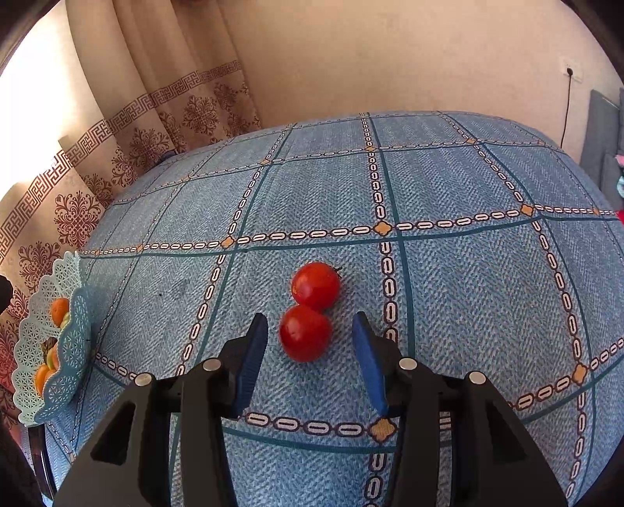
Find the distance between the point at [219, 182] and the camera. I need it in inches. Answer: 10.4
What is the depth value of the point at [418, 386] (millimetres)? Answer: 62
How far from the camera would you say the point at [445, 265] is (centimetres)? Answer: 13.3
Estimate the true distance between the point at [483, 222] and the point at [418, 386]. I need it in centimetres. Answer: 13.6
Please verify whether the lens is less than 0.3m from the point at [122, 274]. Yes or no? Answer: Yes.
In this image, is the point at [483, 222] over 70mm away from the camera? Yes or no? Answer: Yes.
